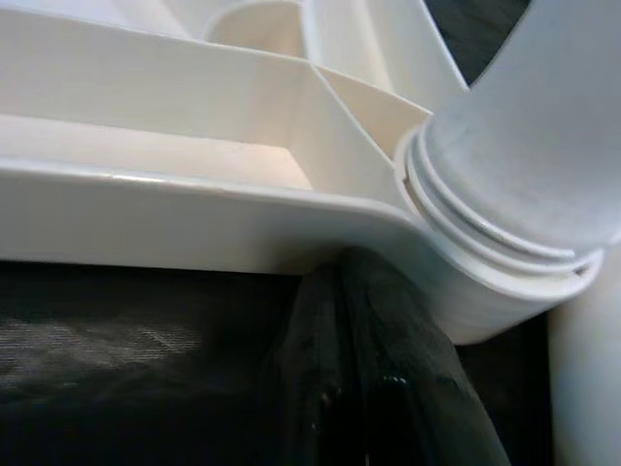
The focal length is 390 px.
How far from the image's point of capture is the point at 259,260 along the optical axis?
0.287 feet

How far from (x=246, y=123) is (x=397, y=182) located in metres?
0.077

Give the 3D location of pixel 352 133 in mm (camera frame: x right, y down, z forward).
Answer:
(13, -29, 120)

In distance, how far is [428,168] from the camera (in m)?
0.082

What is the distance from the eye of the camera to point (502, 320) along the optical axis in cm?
8.9

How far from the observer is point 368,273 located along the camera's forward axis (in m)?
0.073

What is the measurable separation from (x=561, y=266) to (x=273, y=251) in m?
0.060

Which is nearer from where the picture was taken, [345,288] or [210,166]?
[345,288]

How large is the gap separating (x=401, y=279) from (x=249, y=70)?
0.094 meters

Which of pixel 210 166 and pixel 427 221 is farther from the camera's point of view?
pixel 210 166

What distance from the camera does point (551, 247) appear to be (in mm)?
78

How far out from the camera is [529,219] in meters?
0.075

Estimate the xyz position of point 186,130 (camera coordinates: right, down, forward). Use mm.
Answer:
(-45, -35, 142)

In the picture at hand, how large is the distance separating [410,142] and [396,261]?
0.094 ft

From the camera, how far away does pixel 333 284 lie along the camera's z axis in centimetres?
7.4

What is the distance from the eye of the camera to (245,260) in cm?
8.7

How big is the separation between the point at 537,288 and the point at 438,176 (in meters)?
0.032

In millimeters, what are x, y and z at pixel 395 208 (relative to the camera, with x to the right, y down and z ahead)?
(17, -4, 81)

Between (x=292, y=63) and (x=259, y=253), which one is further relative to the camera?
(x=292, y=63)

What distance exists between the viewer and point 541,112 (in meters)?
0.069

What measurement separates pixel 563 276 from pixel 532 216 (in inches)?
0.79
